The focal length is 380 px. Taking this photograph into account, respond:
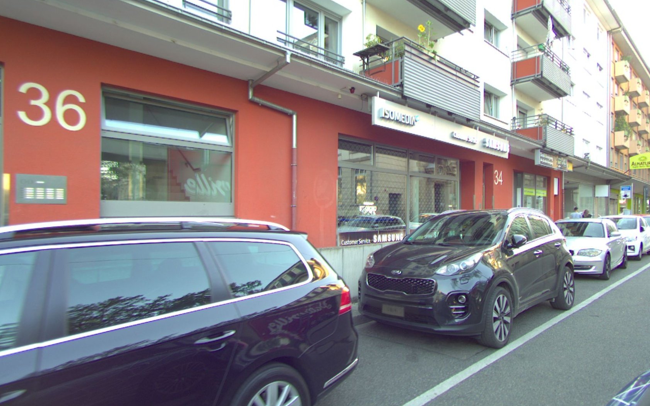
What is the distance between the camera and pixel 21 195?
17.0 feet

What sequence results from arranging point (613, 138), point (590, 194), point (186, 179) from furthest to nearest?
point (613, 138) > point (590, 194) > point (186, 179)

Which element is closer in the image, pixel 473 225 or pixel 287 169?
pixel 473 225

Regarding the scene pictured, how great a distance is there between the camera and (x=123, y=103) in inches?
255

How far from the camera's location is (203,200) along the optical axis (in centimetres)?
713

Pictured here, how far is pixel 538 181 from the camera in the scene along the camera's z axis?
19.4 m

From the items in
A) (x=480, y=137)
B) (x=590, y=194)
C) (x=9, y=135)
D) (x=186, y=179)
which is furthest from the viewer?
(x=590, y=194)

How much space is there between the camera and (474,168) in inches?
576

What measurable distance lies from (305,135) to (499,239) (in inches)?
193

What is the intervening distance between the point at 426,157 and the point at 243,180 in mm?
8940

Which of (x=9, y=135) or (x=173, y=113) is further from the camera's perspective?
(x=173, y=113)

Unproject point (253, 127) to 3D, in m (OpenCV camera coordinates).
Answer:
(-1.45, -1.47, 7.75)

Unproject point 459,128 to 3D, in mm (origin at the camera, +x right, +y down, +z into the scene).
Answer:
(3869, -2067, 11193)

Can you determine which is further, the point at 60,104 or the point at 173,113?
the point at 173,113

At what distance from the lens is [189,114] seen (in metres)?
7.34

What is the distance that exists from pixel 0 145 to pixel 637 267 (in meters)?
14.3

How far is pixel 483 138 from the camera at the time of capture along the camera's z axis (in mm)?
12172

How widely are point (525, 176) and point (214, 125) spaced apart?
15.3 metres

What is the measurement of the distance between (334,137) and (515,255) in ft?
17.6

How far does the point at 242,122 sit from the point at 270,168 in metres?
1.08

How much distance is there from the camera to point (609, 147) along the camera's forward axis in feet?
99.4

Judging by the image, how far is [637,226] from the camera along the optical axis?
13288 mm

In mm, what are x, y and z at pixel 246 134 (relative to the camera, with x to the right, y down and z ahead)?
(-1563, -1307, 7633)
